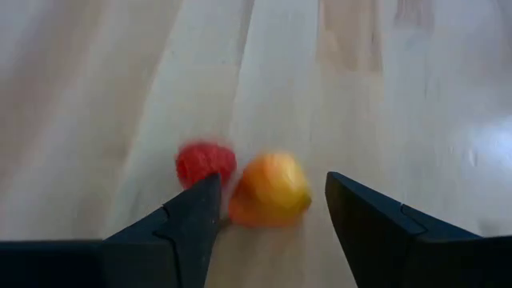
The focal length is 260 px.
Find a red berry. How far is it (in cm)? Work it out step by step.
Location: (204, 163)
Opposite edges: (176, 166), (235, 160)
Apparent span = √((235 - 176)² + (166 - 160)²) = 59 px
Actual span ≈ 2.5 cm
Depth = focal length · actual span / apparent span = 260 · 2.5 / 59 = 11.0 cm
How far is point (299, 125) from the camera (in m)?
0.139
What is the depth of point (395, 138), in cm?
14.1
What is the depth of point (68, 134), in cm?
12.5
